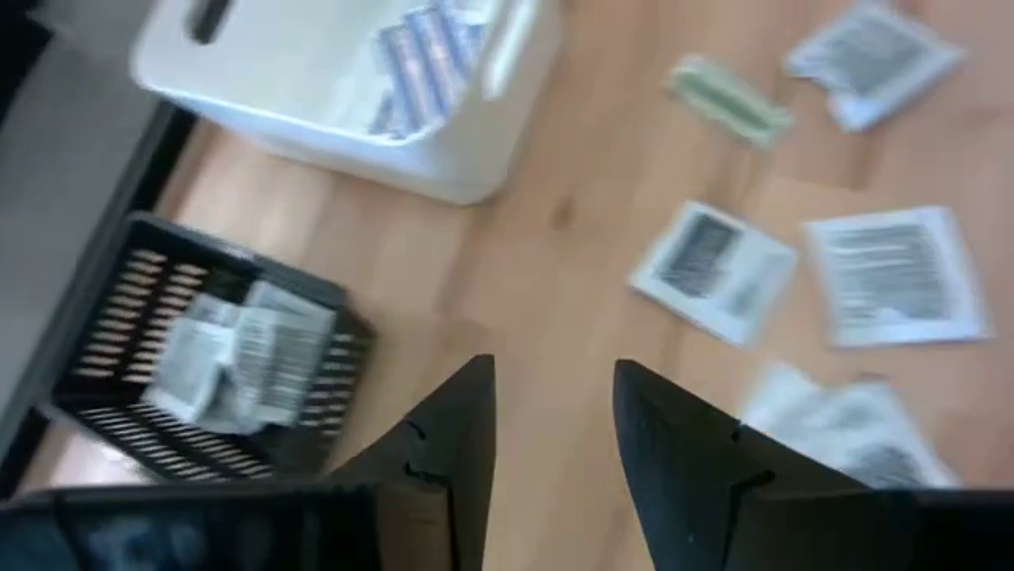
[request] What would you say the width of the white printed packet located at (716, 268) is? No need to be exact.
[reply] 0.05 m
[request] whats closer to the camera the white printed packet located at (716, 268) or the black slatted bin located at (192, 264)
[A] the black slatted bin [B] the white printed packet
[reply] [B] the white printed packet
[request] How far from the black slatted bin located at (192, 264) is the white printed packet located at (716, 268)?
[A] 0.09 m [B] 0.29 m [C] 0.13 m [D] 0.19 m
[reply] [B] 0.29 m
